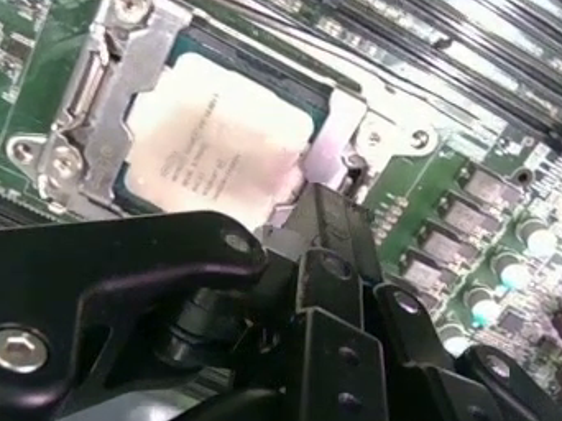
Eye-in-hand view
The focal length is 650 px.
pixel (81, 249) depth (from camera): 3.6 inches
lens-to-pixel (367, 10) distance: 6.6 inches
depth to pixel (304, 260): 4.8 inches
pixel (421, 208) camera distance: 7.5 inches
